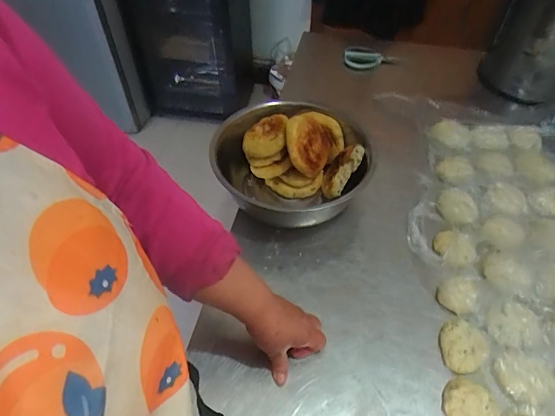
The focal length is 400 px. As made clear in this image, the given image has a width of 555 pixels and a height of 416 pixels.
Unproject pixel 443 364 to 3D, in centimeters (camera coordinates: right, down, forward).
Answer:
(23.1, 21.9, 55.7)

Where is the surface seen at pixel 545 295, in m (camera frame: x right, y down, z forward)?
(0.381, 0.124, 0.568)

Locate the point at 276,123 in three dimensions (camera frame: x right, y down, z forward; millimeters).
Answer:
(-1, -161, 760)

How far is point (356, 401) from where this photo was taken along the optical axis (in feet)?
1.752

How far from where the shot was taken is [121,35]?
2006 millimetres

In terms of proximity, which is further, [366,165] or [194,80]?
[194,80]

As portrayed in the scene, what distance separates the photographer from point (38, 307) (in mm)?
185

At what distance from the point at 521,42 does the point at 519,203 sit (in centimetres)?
48.0

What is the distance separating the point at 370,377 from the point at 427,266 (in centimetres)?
20.5

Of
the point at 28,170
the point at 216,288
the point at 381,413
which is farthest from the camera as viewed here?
the point at 381,413

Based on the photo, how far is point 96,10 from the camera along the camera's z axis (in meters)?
1.673

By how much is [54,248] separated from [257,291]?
0.979 feet

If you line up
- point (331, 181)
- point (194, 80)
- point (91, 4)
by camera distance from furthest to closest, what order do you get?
point (194, 80) > point (91, 4) > point (331, 181)

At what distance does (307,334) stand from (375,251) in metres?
0.216

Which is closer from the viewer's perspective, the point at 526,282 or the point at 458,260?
the point at 526,282

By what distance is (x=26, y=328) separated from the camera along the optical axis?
178 millimetres

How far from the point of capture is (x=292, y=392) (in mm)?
536

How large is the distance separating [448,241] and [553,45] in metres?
0.564

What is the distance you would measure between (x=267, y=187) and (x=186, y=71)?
4.975ft

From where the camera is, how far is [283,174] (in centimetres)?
74.5

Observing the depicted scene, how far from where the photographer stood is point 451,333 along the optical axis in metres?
0.573

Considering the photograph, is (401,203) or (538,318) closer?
(538,318)

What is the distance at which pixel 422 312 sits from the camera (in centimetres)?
61.0
